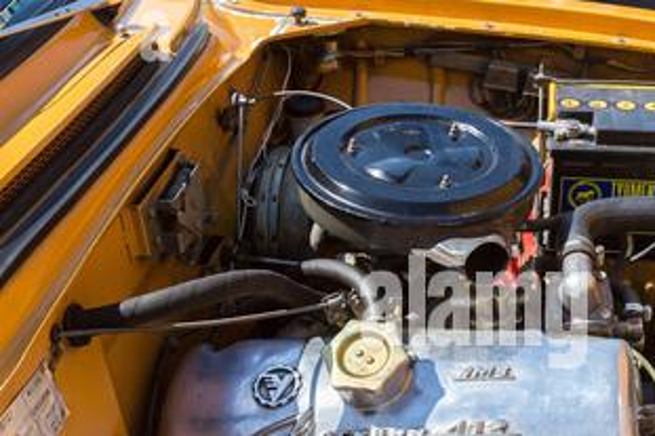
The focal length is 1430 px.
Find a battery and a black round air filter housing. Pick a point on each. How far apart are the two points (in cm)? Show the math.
Battery: at (637, 146), depth ≈ 166.0 cm
Black round air filter housing: at (413, 175), depth ≈ 146.4 cm
Offset in the image plane ≈ 25.7 cm
Depth offset = 166.0 - 146.4 = 19.6 cm
Distance = √(offset in the image plane² + depth offset²) = √(25.7² + 19.6²) = 32.3 cm
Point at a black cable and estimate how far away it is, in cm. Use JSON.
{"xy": [199, 323], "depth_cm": 141.0}
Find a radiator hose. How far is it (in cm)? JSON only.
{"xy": [220, 293], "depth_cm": 138.4}
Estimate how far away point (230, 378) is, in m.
1.413
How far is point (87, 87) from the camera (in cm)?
150.8
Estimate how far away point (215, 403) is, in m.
1.396
